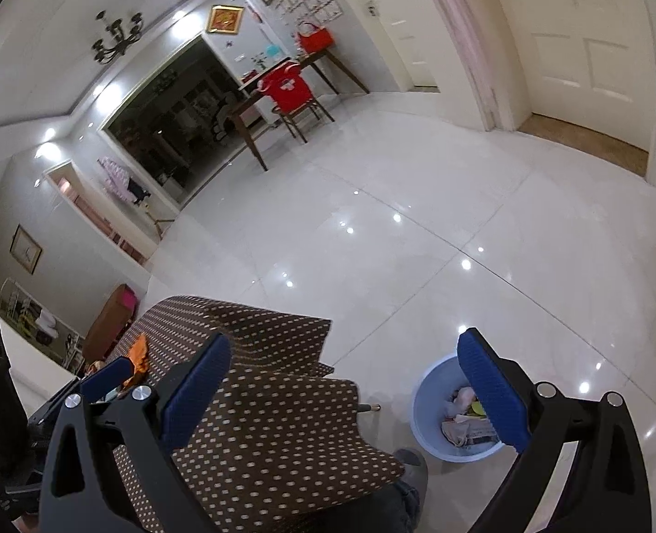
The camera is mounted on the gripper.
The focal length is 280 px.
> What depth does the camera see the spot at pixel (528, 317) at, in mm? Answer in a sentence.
Looking through the camera, the spot at pixel (528, 317) is about 725 mm away.
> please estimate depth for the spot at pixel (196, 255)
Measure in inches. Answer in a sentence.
The distance from the camera to the spot at pixel (196, 255) is 100.6 in.
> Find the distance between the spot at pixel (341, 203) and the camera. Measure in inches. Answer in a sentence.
Looking through the camera, the spot at pixel (341, 203) is about 65.7 in away.
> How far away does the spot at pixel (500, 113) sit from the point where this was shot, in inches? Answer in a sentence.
In this image, the depth of the spot at pixel (500, 113) is roughly 47.3 in.
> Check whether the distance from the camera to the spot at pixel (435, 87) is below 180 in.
yes
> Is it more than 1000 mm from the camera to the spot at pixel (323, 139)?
yes
